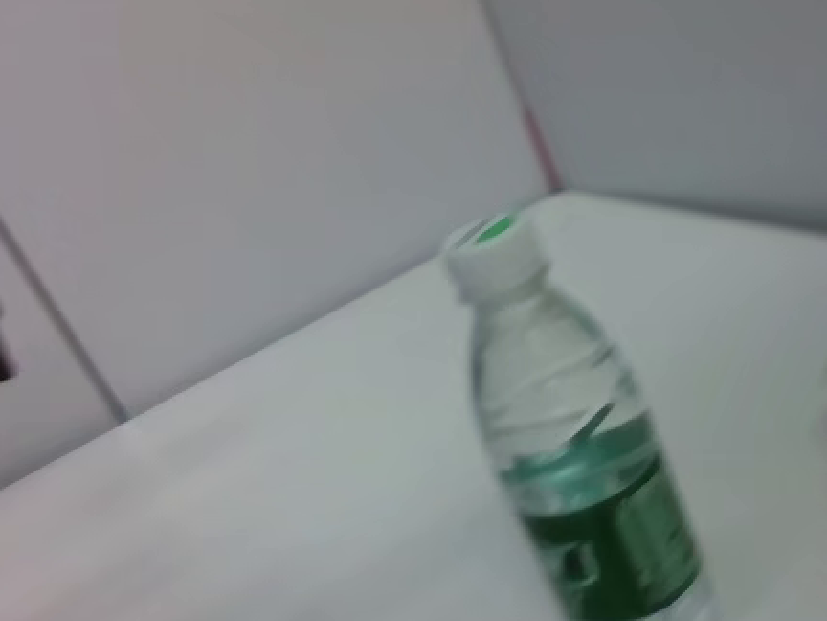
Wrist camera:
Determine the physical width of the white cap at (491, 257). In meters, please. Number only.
0.030

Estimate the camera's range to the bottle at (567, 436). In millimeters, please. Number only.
387

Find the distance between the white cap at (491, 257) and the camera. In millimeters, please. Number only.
369

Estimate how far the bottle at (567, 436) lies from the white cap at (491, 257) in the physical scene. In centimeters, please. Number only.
6.5

